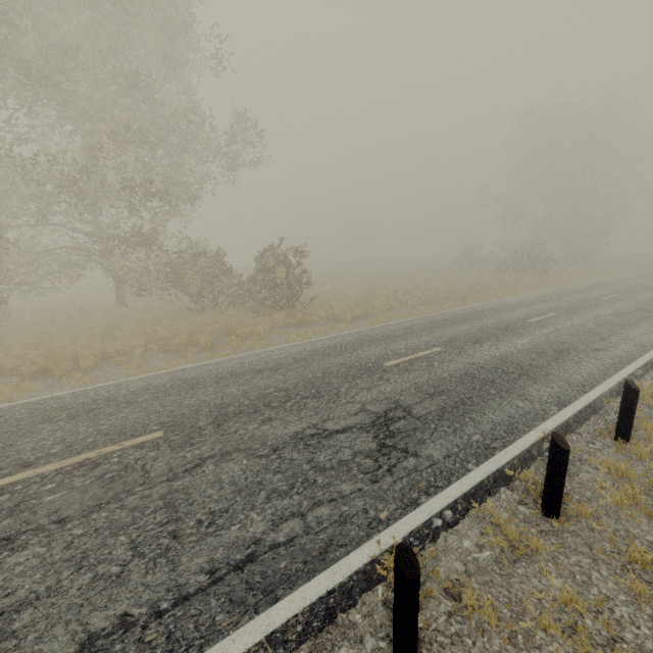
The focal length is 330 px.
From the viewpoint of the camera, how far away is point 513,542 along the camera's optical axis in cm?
357

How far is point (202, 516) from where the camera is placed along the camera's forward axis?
386 cm

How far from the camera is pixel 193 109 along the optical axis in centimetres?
1717

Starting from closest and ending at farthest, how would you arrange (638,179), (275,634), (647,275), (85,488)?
(275,634) < (85,488) < (647,275) < (638,179)

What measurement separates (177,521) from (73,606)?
104 centimetres

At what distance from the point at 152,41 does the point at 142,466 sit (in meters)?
14.6

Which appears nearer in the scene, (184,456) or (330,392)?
(184,456)

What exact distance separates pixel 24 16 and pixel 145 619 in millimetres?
15423

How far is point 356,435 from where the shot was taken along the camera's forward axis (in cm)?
539

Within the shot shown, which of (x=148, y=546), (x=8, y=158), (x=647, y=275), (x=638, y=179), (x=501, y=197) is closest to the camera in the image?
(x=148, y=546)

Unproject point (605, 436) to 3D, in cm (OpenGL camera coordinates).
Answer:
(464, -182, -543)

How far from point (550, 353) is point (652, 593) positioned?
6.83 metres

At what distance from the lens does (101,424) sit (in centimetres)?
592

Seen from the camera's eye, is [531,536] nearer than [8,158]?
Yes

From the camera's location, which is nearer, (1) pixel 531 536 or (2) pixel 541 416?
(1) pixel 531 536

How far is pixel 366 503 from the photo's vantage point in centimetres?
404

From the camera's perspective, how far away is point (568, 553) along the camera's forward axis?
3.51 m

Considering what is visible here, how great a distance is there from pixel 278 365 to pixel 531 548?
6.35m
